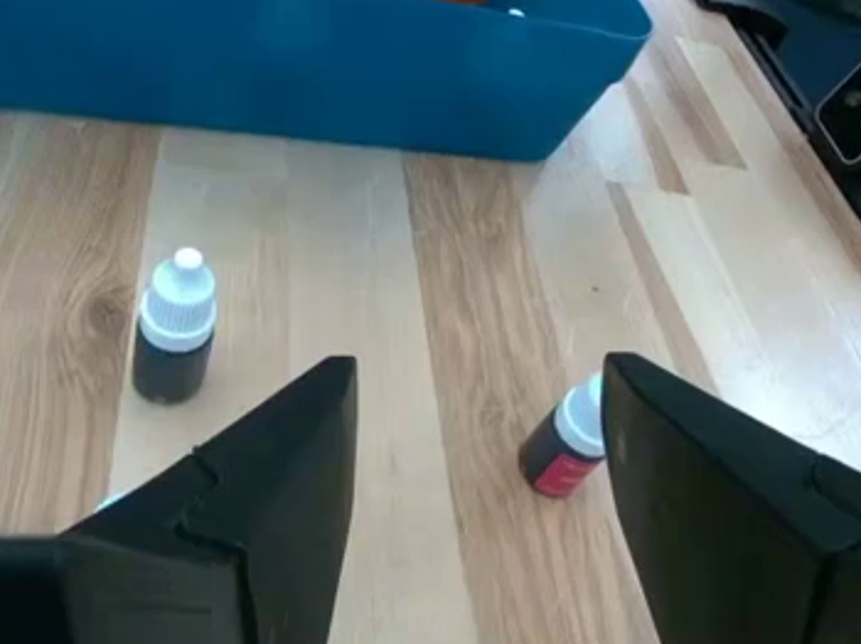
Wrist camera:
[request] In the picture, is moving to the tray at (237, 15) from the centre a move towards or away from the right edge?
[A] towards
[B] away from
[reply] [B]
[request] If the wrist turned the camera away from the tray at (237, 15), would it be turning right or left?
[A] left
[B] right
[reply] [B]
